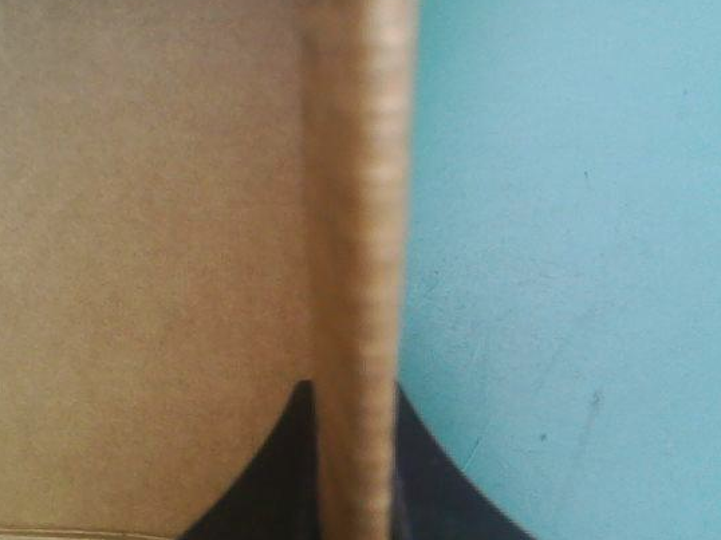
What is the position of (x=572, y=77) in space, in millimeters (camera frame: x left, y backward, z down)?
(-146, -461, -133)

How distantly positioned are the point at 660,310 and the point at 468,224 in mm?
125

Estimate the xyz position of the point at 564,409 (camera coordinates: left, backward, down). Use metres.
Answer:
(-0.120, -0.398, 0.082)

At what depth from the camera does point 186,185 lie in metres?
0.17

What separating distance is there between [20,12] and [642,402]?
36.8 cm

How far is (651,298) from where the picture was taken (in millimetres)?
411

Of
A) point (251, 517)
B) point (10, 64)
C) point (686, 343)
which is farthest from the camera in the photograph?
point (686, 343)

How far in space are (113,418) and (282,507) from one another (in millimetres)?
119

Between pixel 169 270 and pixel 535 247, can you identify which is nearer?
pixel 169 270

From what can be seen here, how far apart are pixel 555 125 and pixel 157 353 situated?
0.35 meters

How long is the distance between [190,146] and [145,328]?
0.166 ft

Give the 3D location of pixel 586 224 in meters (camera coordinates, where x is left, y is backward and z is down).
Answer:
(-0.144, -0.429, -0.029)

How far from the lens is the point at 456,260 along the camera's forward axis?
1.424 ft

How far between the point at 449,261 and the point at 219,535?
1.214ft

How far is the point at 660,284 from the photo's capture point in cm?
41.3

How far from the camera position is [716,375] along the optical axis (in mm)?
394

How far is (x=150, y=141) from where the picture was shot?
16.4cm

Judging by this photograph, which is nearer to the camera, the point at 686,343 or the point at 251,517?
the point at 251,517

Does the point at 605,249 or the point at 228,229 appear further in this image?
the point at 605,249

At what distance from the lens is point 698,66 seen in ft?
1.48

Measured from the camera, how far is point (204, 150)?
0.16 meters

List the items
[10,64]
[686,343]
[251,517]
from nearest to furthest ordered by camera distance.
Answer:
[251,517]
[10,64]
[686,343]

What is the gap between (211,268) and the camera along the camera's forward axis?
17.2cm
